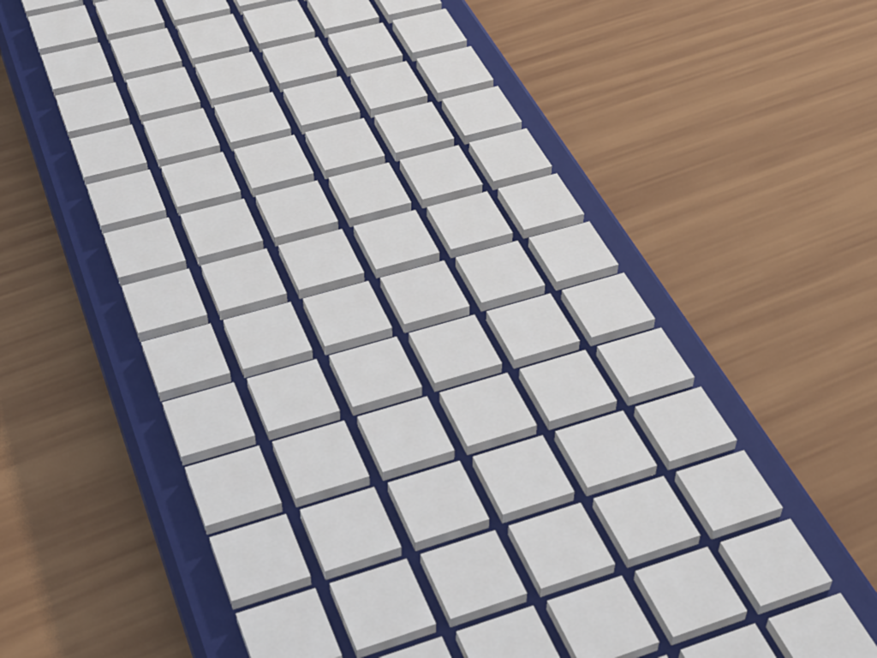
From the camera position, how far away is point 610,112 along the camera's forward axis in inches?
16.54

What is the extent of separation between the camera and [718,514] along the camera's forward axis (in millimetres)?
304

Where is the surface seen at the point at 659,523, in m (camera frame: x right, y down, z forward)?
(0.045, 0.039, 0.303)

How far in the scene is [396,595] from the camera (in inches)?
11.44

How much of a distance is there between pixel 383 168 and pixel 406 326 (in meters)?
0.05

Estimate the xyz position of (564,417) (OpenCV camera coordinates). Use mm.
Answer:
(27, 19, 322)

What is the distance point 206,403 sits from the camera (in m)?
0.32

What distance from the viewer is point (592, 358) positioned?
33.8cm

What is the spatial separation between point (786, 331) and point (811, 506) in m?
0.07

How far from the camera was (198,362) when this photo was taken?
33.2 centimetres

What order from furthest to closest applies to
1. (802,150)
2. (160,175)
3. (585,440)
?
1. (802,150)
2. (160,175)
3. (585,440)

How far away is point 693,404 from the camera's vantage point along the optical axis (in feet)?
1.06

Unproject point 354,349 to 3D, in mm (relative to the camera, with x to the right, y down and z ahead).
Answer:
(-19, 5, 335)

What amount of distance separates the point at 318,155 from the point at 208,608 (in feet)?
0.44

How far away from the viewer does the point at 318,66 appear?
0.41 meters

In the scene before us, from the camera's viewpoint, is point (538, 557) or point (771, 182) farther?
point (771, 182)

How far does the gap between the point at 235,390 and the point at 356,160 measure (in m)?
0.08

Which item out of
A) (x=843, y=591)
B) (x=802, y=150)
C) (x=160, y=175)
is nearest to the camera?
(x=843, y=591)

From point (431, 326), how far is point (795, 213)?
110 millimetres

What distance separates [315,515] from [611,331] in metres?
0.08

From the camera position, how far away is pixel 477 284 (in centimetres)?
34.9

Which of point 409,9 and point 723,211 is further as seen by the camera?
point 409,9

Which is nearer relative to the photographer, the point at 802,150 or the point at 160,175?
the point at 160,175
